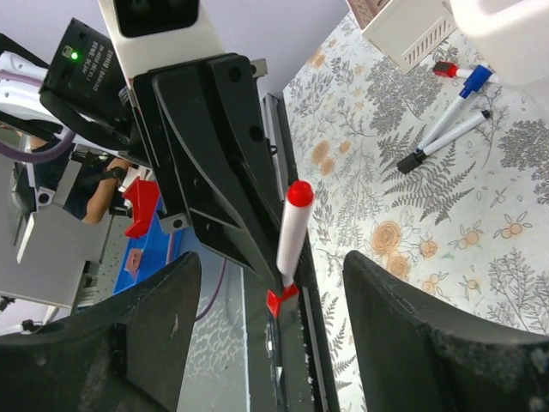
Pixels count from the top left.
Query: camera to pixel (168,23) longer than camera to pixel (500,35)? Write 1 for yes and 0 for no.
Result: 1
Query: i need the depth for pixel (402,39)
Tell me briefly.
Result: In this image, the depth of pixel (402,39) is roughly 17.8 inches.
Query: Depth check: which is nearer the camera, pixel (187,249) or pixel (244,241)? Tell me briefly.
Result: Depth-wise, of pixel (187,249) and pixel (244,241), the nearer is pixel (244,241).
